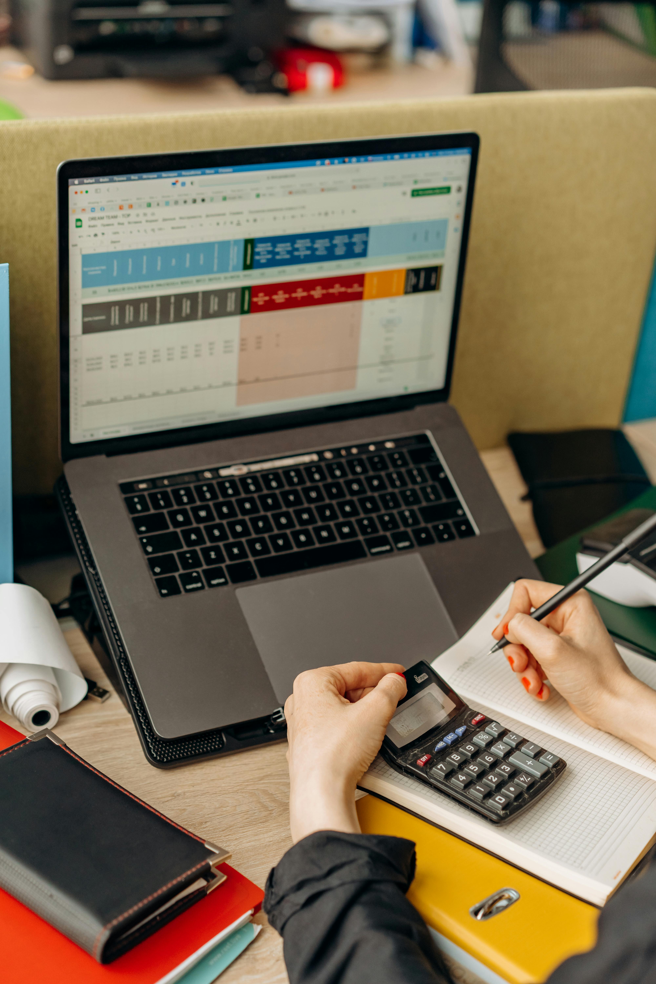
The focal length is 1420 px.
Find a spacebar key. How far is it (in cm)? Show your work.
Location: (310, 558)
Edge pixels: (257, 568), (364, 548)
Size in pixels = sqrt((364 - 257)**2 + (568 - 548)**2) = 109 px
Actual size ~ 8.3 cm
Depth = focal length * actual size / size in pixels = 1420 * 8.3 / 109 = 108.1 cm
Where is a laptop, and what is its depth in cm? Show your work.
Location: (270, 423)
Edge pixels: (255, 743), (279, 148)
Size in pixels = sqrt((279 - 255)**2 + (743 - 148)**2) = 595 px
Actual size ~ 45.2 cm
Depth = focal length * actual size / size in pixels = 1420 * 45.2 / 595 = 107.9 cm
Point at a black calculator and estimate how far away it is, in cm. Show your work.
Location: (465, 751)
Edge pixels: (396, 709), (540, 796)
Size in pixels = sqrt((540 - 396)**2 + (796 - 709)**2) = 168 px
Actual size ~ 11.1 cm
Depth = focal length * actual size / size in pixels = 1420 * 11.1 / 168 = 93.8 cm
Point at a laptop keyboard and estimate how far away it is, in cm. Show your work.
Location: (294, 514)
Edge pixels: (138, 534), (453, 490)
Size in pixels = sqrt((453 - 138)**2 + (534 - 490)**2) = 318 px
Actual size ~ 24.6 cm
Depth = focal length * actual size / size in pixels = 1420 * 24.6 / 318 = 109.8 cm
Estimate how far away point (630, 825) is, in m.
0.91
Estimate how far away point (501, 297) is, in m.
1.30
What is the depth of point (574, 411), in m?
1.42
